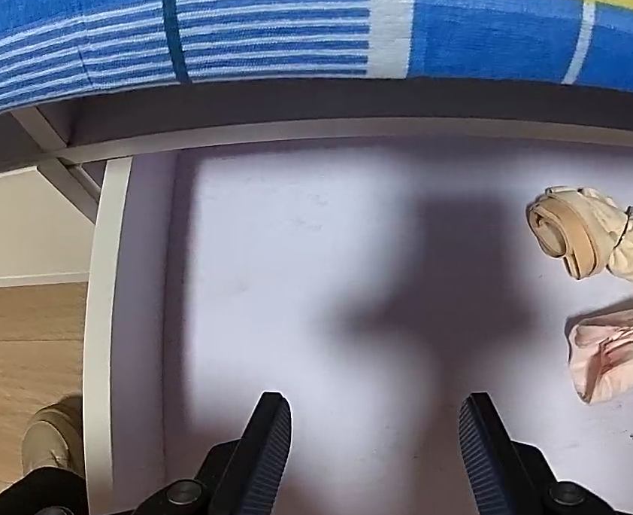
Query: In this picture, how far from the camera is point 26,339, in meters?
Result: 0.495 m
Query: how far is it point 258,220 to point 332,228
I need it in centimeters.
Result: 5.1 cm
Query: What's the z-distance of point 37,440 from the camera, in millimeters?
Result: 393 mm
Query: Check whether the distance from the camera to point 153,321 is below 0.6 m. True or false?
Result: True
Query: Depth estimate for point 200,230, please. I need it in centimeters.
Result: 31.6 cm
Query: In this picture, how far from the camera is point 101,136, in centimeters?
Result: 23.9 cm
